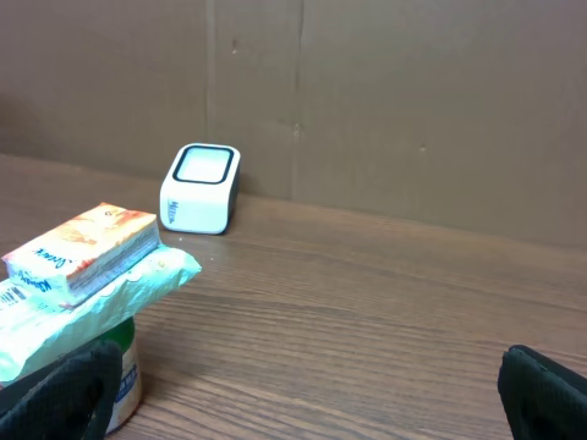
which farther the orange box at pixel 83,249 vs the spot at pixel 424,166 ... the spot at pixel 424,166
which farther the spot at pixel 539,417 vs the teal pack at pixel 36,318 ... the teal pack at pixel 36,318
which farther the spot at pixel 231,281 vs the can at pixel 130,383 ... the spot at pixel 231,281
which farther the spot at pixel 411,82 vs the spot at pixel 18,284 ... the spot at pixel 411,82
which farther the spot at pixel 283,234 vs the spot at pixel 429,307 ... the spot at pixel 283,234
